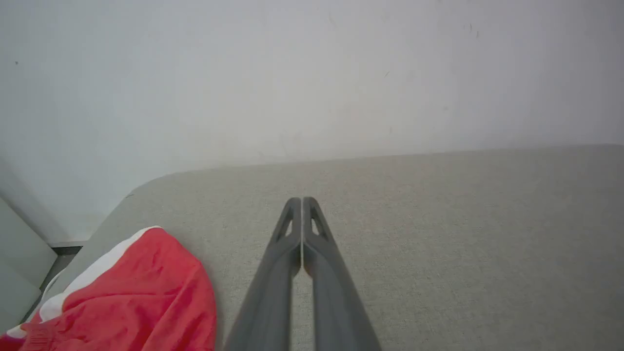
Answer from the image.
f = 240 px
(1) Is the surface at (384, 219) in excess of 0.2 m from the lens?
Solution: Yes
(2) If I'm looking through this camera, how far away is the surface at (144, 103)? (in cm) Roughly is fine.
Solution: The depth is 52 cm.
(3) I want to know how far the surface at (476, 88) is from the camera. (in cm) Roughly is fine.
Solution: Roughly 54 cm.
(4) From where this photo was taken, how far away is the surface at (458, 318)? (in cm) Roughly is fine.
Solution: Close to 20 cm.
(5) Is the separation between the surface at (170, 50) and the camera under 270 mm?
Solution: No
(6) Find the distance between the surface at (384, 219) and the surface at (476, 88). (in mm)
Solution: 453 mm or so.
